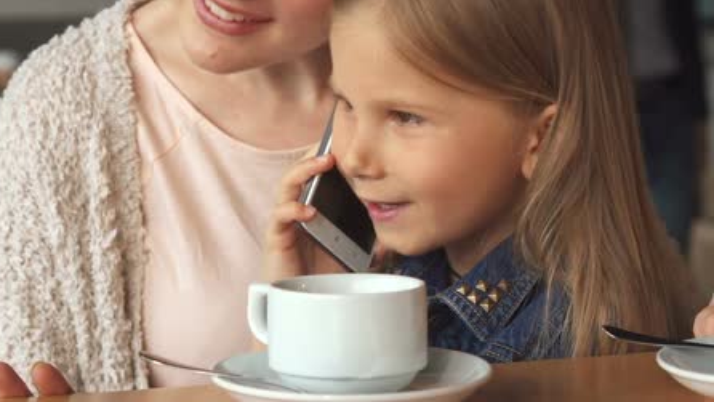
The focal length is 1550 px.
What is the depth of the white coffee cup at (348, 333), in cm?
78.6
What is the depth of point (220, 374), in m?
0.809
